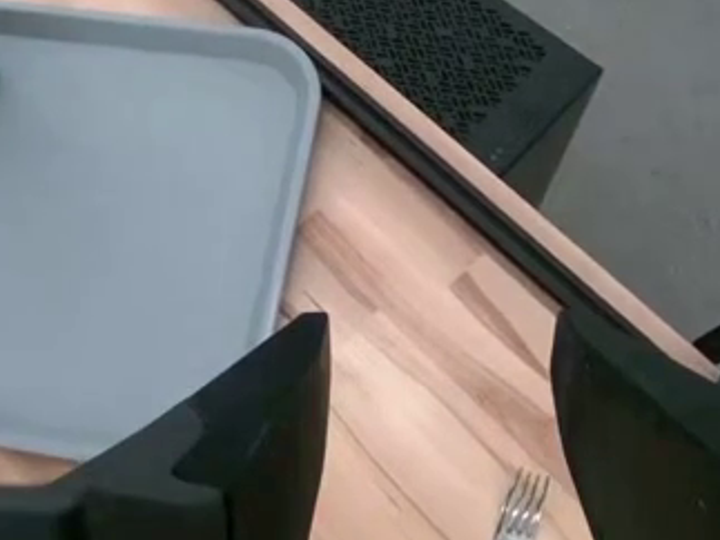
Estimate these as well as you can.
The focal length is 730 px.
Please give the horizontal and the vertical move that line up the jaws with the fork near (522,509).
Options: 9.1 cm to the right, 30.0 cm down | 9.1 cm to the left, 30.0 cm down | 9.1 cm to the right, 30.0 cm up | 9.1 cm to the left, 30.0 cm up

9.1 cm to the right, 30.0 cm down

How far in the gripper's pointing direction does the fork near (522,509) lie beyond the fingertips?
Options: 29.1 cm | 7.8 cm | 56.1 cm | 15.1 cm

29.1 cm

